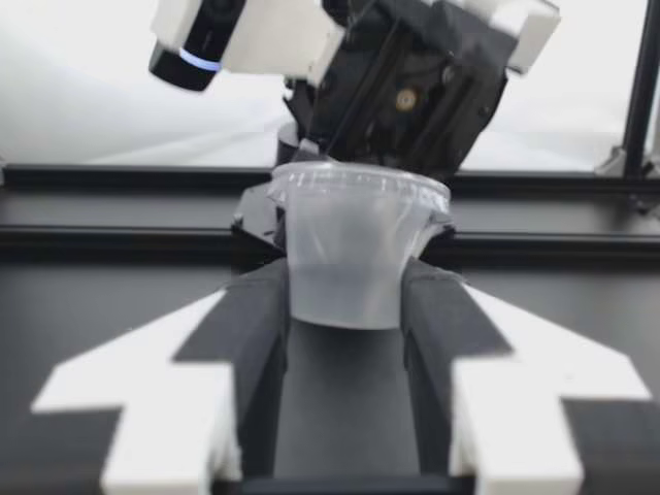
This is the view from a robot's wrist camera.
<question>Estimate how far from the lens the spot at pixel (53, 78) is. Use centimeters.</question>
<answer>80.0 centimeters.</answer>
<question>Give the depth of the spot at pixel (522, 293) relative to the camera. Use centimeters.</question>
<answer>51.3 centimeters.</answer>
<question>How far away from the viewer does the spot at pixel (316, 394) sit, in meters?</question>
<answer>0.403 meters.</answer>
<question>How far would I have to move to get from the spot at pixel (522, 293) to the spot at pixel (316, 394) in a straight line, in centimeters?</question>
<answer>19.8 centimeters.</answer>
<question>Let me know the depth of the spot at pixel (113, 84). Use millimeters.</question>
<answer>826 millimeters.</answer>
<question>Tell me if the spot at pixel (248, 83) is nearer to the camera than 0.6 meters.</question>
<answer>No.</answer>
